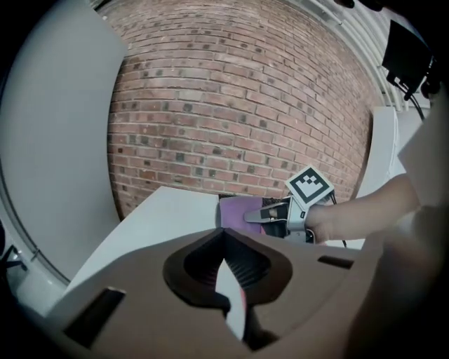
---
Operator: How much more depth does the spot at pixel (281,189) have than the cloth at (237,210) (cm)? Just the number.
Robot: 34.1
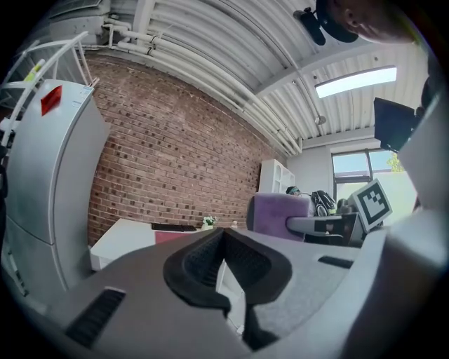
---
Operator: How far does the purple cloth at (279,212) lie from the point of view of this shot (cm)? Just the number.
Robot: 19.8
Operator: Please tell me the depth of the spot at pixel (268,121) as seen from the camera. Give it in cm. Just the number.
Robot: 168.6
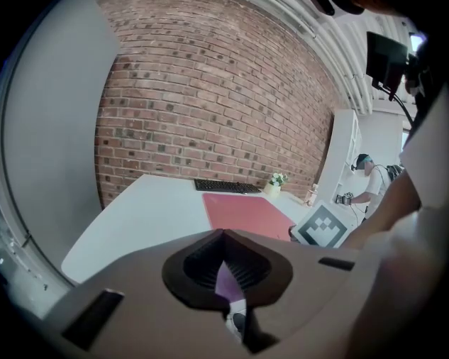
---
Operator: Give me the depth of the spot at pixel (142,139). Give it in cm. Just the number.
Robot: 49.5
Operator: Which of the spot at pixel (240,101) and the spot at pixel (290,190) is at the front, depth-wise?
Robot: spot at pixel (240,101)
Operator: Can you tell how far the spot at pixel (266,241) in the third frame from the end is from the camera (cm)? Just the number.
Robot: 7.7
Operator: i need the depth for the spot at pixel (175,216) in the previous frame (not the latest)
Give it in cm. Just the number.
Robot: 104.6
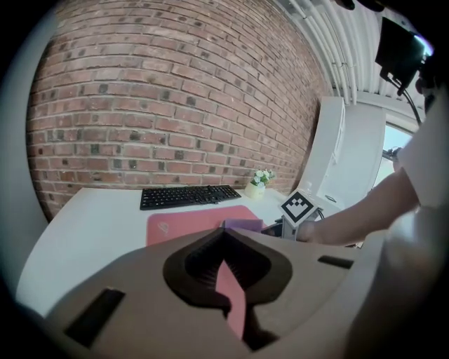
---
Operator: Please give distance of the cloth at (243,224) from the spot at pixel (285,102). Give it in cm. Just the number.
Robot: 88.2
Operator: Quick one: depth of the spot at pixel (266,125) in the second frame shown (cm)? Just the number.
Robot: 176.7
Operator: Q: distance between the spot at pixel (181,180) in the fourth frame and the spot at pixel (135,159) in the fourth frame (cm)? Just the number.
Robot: 22.4
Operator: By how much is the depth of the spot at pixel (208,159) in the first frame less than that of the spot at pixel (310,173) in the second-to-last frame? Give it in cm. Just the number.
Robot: 61.3
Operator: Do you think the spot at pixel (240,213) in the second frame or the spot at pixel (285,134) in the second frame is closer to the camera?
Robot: spot at pixel (240,213) in the second frame
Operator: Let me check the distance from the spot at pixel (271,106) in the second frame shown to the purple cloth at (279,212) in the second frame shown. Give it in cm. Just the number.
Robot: 219.6
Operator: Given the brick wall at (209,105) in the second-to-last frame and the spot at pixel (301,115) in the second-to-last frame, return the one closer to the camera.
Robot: brick wall at (209,105) in the second-to-last frame
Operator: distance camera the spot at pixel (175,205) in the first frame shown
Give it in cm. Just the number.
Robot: 40.2
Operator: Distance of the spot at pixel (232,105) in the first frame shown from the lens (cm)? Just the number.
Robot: 43.0
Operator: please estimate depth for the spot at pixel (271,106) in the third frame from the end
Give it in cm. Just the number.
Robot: 166.8
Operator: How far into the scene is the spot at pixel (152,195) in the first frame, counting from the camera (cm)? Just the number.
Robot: 42.7
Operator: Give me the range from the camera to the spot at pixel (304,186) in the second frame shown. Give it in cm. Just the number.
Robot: 230.0
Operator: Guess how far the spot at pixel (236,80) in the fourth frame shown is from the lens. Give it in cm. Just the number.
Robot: 41.7
